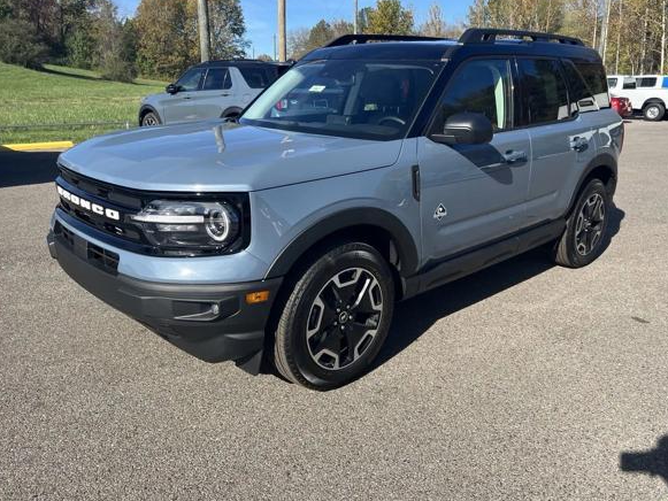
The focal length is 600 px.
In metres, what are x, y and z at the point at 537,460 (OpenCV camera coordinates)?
(0.93, 0.96, 2.72)

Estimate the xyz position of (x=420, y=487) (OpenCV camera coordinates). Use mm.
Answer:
(367, 1009, 2545)

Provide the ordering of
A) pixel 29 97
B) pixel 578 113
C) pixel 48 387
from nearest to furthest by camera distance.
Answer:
1. pixel 48 387
2. pixel 578 113
3. pixel 29 97

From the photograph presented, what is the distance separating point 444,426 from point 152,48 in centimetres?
7509

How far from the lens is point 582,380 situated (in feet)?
11.2

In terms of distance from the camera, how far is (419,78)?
366 cm

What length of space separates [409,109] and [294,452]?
6.64 ft

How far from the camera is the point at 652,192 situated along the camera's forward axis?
8759 millimetres

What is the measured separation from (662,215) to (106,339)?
6.64 meters

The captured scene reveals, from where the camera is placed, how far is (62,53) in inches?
2746

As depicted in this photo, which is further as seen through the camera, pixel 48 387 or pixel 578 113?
pixel 578 113

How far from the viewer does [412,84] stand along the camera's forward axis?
12.0 ft

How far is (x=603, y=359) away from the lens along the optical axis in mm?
3667

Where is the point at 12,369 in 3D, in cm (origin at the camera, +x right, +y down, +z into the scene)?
(-184, 68, 345)

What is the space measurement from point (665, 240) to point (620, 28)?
44.0 meters

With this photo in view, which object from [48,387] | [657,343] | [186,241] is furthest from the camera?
[657,343]

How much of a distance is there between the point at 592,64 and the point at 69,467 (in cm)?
500

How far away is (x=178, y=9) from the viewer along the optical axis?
7335 centimetres

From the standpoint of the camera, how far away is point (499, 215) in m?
4.07

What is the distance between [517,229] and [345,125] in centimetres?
157

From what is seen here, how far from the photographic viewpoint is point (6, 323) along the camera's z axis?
4.03 meters

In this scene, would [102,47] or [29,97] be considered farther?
[102,47]

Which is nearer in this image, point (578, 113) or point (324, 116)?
point (324, 116)
